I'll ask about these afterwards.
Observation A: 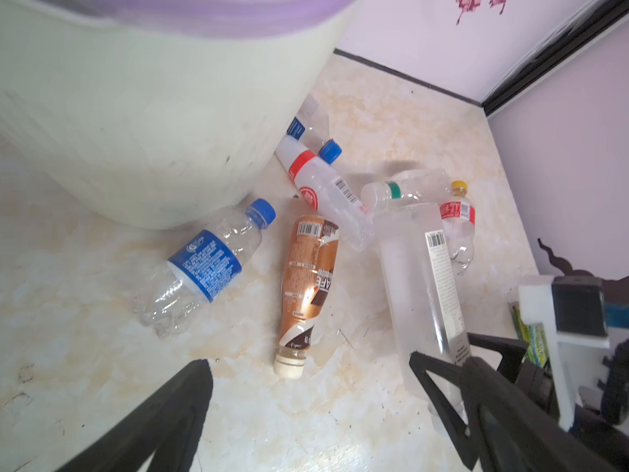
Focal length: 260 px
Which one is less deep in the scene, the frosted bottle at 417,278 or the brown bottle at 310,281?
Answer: the frosted bottle
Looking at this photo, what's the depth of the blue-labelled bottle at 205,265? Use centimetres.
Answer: 25.0 cm
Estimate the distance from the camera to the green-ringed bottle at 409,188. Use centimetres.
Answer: 39.6 cm
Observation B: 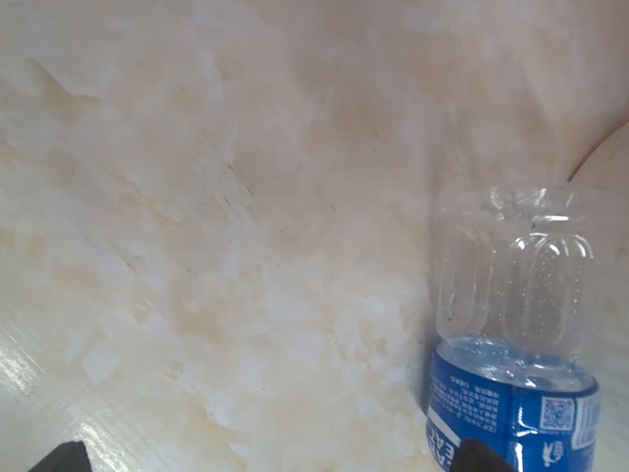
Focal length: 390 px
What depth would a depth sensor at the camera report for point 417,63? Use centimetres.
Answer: 19.5 cm
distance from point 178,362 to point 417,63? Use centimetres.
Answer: 17.2 cm
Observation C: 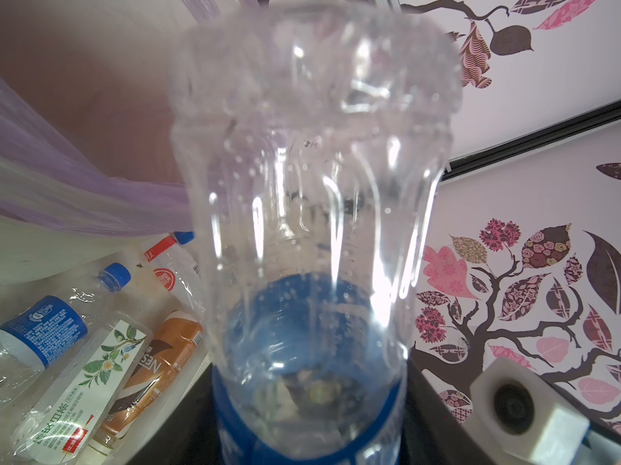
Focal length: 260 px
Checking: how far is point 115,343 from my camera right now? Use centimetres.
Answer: 29.0 cm
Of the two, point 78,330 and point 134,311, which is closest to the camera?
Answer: point 78,330
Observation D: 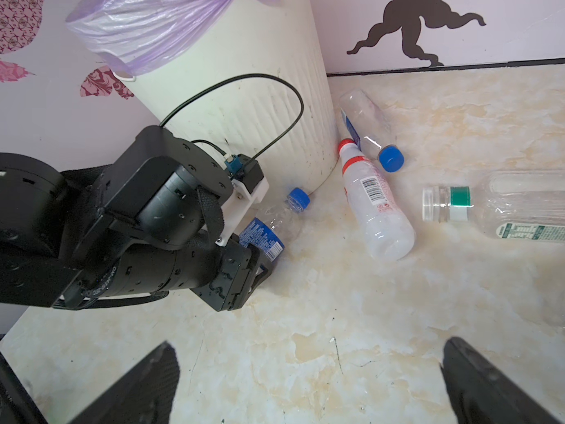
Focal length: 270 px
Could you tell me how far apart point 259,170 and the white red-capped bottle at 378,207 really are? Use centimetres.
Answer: 14.1 cm
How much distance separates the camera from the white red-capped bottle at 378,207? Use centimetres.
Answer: 30.5 cm
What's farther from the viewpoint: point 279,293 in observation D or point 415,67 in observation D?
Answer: point 415,67 in observation D
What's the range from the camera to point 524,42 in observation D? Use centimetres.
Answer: 40.5 cm
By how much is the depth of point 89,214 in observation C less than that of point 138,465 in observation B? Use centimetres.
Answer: 4.5 cm
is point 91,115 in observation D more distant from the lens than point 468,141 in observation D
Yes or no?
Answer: yes
